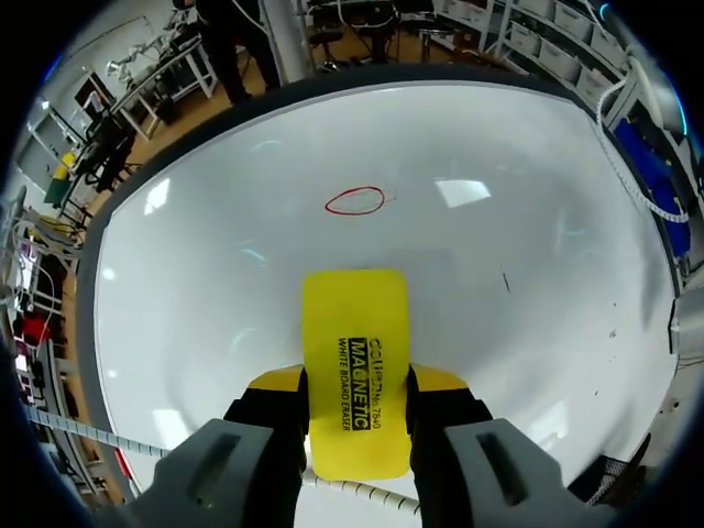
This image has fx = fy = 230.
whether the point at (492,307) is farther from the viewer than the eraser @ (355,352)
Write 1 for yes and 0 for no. 1
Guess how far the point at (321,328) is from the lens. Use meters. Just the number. 0.098
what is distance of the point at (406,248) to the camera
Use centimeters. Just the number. 14.1
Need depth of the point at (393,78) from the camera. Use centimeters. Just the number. 20.7
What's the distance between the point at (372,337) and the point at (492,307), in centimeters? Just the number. 8.2
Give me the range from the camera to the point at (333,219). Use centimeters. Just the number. 15.1
